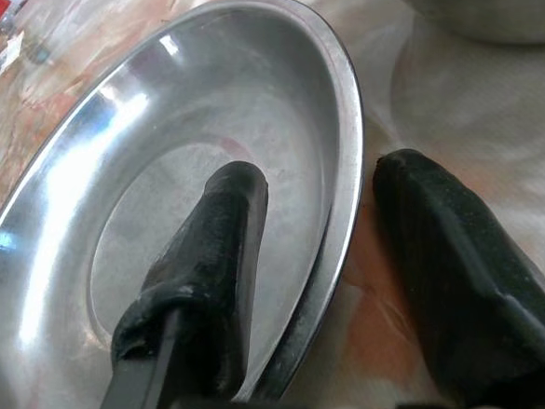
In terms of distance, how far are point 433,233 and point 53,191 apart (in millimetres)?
194

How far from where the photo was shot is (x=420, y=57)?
0.399 feet

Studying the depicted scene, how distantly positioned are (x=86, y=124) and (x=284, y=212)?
5.34 inches

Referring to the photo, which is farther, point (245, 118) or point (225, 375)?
point (245, 118)

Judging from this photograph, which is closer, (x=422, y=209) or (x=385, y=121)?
(x=422, y=209)

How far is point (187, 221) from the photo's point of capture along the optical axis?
6.9 cm

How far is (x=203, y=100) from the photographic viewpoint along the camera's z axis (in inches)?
6.96

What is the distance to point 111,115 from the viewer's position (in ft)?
0.649

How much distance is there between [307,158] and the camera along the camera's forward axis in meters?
0.127

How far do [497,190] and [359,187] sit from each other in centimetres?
3.9

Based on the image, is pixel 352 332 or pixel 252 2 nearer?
pixel 352 332

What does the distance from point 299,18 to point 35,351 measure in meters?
0.171

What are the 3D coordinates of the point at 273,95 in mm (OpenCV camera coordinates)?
(0, -43, 149)

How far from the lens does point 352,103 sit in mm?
92

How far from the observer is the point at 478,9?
0.092 m

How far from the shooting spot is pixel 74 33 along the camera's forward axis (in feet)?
1.348

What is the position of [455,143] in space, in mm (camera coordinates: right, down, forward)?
(51, -17, 104)

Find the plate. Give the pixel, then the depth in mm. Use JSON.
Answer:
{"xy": [163, 202], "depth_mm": 166}
